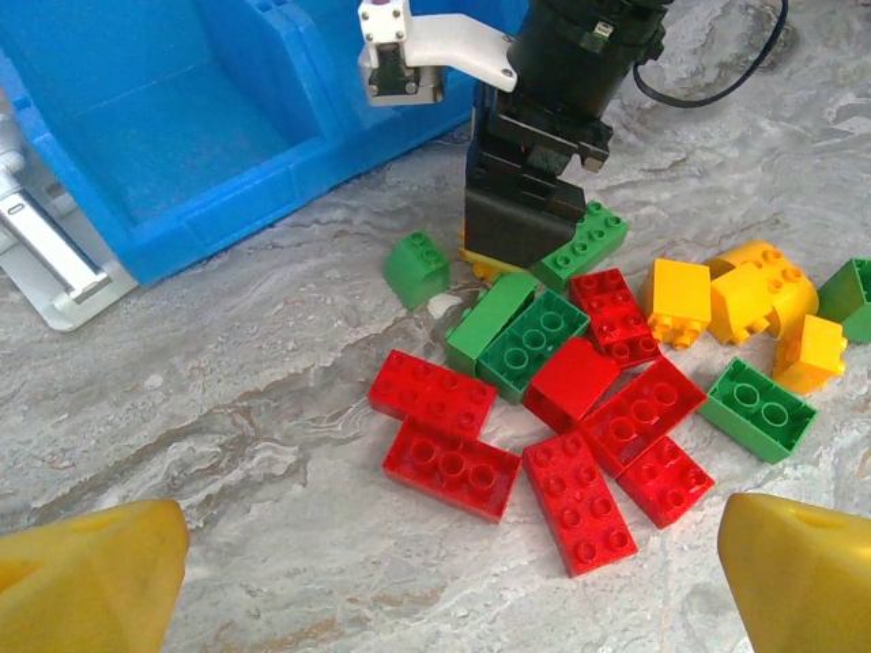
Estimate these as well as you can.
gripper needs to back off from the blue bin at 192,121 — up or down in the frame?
down
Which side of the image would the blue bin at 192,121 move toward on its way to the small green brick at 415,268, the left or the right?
right
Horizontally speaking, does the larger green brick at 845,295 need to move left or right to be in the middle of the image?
left
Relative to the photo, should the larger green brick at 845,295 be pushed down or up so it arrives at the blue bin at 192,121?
up
